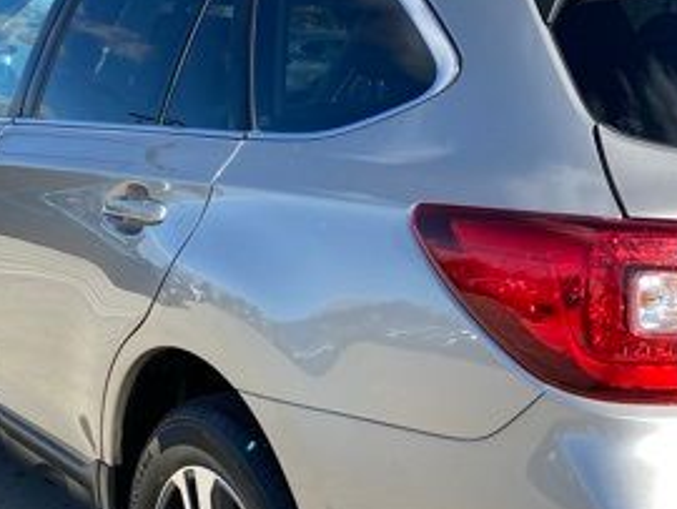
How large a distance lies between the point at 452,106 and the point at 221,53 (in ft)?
2.68

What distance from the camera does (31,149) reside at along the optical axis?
3.23 metres

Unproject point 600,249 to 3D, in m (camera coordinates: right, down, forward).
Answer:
(0.37, -0.01, 1.72)

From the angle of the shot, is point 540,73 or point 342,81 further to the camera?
point 342,81

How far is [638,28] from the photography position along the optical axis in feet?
6.51

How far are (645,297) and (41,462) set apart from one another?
6.61 ft

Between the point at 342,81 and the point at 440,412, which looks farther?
the point at 342,81

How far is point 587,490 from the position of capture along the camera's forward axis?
5.42 ft

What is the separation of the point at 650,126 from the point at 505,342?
0.41 meters

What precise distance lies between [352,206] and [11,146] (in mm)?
1556

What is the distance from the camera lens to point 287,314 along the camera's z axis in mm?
2128

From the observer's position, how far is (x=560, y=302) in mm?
1730

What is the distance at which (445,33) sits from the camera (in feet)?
6.91

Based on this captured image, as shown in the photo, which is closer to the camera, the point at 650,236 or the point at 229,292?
the point at 650,236

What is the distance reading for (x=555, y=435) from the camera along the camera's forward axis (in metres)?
1.69

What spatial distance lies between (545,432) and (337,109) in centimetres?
83

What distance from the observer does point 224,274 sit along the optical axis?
2296 millimetres

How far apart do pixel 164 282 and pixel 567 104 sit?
0.97m

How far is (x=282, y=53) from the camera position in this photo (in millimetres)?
2512

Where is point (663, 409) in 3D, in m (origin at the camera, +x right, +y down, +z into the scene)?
(0.45, 0.22, 1.67)

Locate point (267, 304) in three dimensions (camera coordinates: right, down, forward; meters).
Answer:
(-0.12, 0.09, 2.18)
